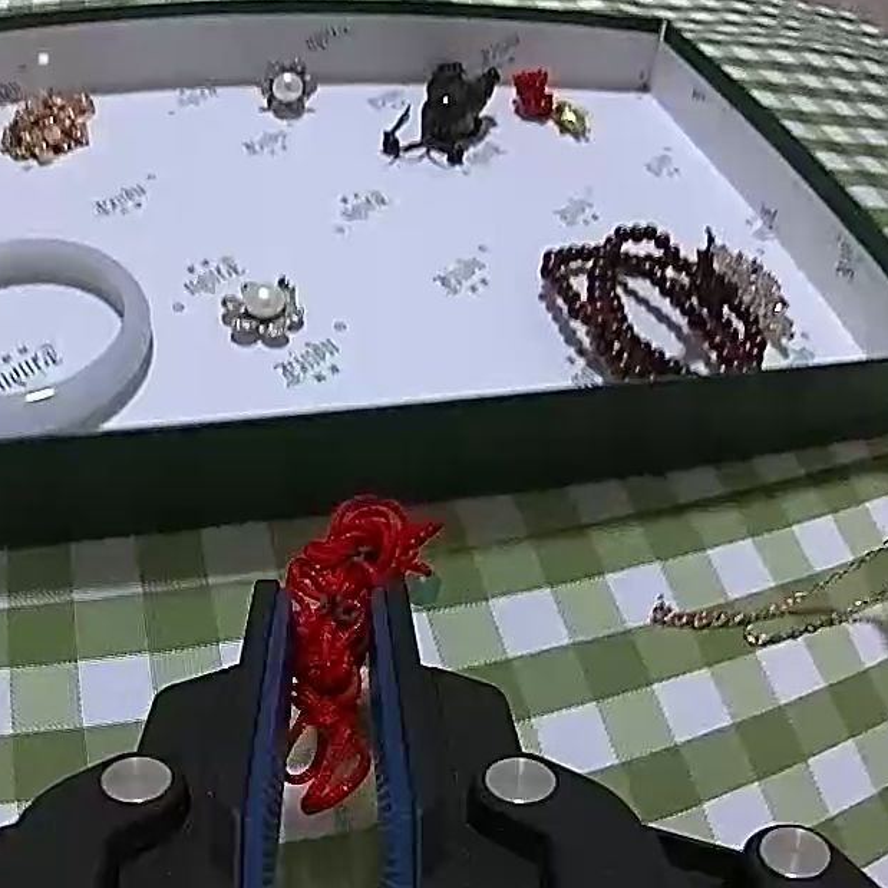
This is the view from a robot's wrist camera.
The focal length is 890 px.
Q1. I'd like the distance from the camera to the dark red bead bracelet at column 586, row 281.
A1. 262 mm.

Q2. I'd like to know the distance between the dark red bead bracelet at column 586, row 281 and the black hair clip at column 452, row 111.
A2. 88 mm.

